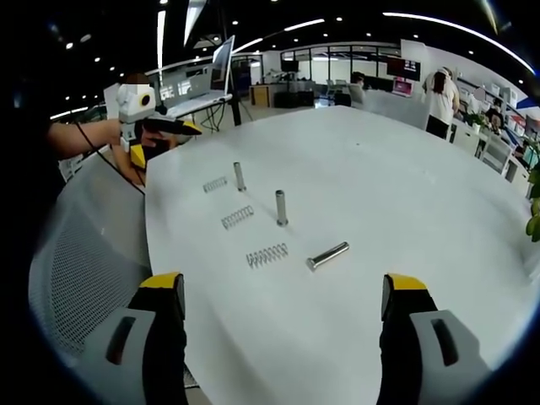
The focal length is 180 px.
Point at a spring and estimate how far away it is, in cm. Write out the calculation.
Pixel: (272, 253)
Edges: (247, 262), (286, 249)
Apparent size = sqrt((286 - 247)^2 + (262 - 249)^2) = 41 px
Real size ≈ 5.4 cm
Depth = focal length * real size / apparent size = 180 * 5.4 / 41 = 23.7 cm
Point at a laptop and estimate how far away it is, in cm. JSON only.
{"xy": [220, 71], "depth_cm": 57.6}
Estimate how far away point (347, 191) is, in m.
0.318
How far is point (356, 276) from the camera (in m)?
0.187
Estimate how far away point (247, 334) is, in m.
0.144
